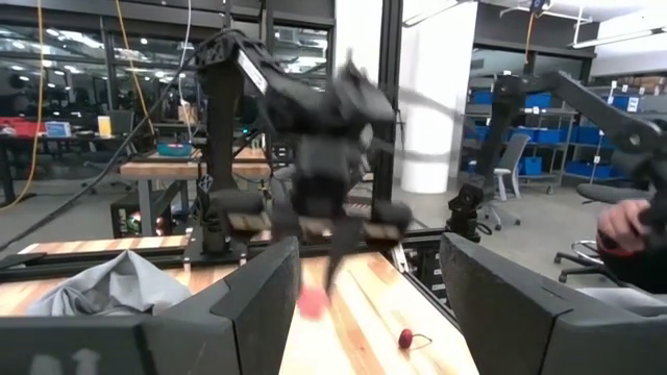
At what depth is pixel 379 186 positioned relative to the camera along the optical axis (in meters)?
0.767

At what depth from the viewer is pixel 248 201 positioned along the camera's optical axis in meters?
0.336

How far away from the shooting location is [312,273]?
0.676 meters

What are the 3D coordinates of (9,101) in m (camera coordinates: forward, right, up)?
(3.566, -3.492, 0.951)

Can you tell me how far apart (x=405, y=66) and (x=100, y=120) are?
383.4 centimetres

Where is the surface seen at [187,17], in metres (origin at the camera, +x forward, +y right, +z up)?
(4.233, -1.900, 2.199)

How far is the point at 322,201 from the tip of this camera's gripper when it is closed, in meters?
0.210

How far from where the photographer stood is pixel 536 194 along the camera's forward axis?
5137 millimetres

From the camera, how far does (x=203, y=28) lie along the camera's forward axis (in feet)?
14.295

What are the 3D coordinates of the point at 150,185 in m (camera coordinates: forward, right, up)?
(1.864, -1.037, 0.026)

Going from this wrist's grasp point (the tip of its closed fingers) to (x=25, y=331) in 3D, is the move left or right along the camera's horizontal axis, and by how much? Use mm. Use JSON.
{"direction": "left", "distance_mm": 43}

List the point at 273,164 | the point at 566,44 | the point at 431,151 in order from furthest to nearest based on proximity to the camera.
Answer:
the point at 566,44
the point at 431,151
the point at 273,164

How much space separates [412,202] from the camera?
14.503 ft

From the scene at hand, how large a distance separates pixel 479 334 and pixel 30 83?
5.008m

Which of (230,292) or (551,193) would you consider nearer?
(230,292)

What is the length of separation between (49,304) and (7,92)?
180.82 inches

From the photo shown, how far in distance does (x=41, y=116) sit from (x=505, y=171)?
190.86 inches

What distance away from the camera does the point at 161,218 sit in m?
2.521

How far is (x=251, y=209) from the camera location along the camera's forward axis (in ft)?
1.110

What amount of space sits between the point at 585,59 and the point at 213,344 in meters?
7.023

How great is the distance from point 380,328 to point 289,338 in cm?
13.8

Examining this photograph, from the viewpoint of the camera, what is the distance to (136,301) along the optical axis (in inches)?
18.50

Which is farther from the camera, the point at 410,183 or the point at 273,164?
the point at 410,183

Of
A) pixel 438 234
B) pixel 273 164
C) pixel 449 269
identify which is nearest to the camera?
pixel 449 269

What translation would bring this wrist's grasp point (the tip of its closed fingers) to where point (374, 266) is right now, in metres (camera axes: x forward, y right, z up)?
(0.614, 0.070, -0.143)

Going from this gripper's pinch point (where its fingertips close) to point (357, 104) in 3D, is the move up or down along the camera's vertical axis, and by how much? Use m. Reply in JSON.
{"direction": "up", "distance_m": 0.102}
